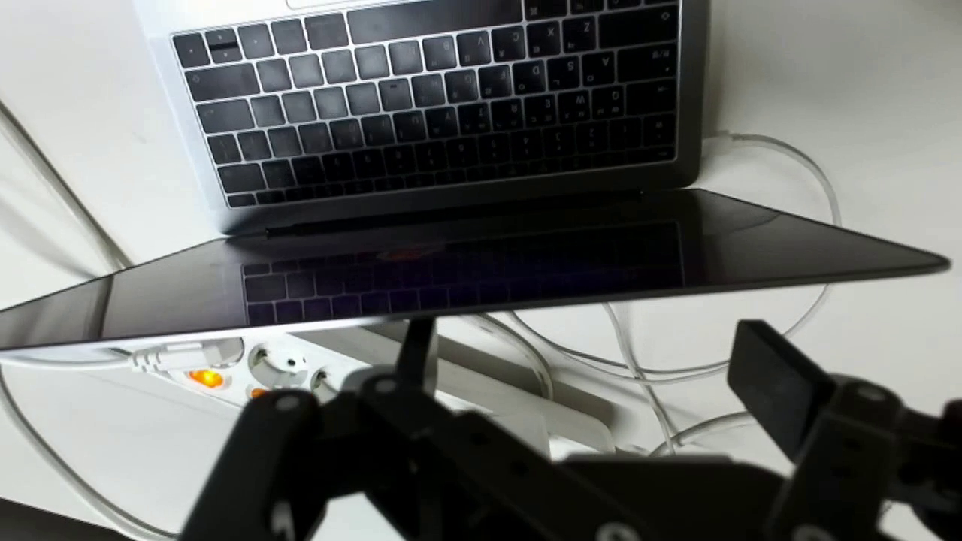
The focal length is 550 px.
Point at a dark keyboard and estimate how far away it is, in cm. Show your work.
Position in the image: (436, 92)
Edge pixels: (198, 119), (677, 66)
Apparent size = √((677 − 198)² + (119 − 66)²) = 482 px
Real size ≈ 28.0 cm
Depth = focal length × real size / apparent size = 550 × 28.0 / 482 = 32.0 cm
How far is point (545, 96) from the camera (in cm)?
31.4
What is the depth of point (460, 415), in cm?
9.8
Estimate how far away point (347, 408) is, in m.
0.115
